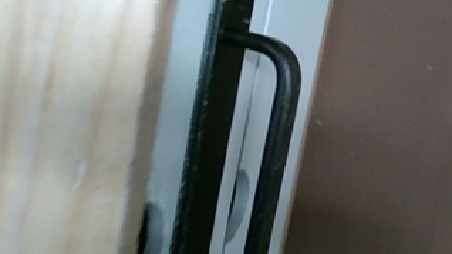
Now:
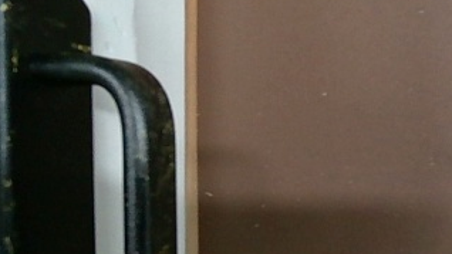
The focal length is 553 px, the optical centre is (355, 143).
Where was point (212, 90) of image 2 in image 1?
[340, 43]
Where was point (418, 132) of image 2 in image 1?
out of view
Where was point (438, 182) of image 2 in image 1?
out of view
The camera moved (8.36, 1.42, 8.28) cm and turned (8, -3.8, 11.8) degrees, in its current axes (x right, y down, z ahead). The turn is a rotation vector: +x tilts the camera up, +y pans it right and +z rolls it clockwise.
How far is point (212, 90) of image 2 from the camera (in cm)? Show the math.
Same point in image 1: (340, 43)
Lens distortion: small
Without the rotation = (340, 43) rotated by (-8, 3.8, -11.8) degrees = (364, 122)
Shift in x = 364 − 212 = 152 px
Pixels from centre = 364 − 355 = 9 px
Depth = (focal length × move right − pixels from centre × move ahead) / shift = (553 × 8.36 − 9 × 8.28) / 152 = (4623.08 − 74.52) / 152 = 4548.56 / 152 = 29.9 cm
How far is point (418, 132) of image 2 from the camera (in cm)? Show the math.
Same point in image 1: out of view, so can't triangulate
Depth ≈ 26.7 cm
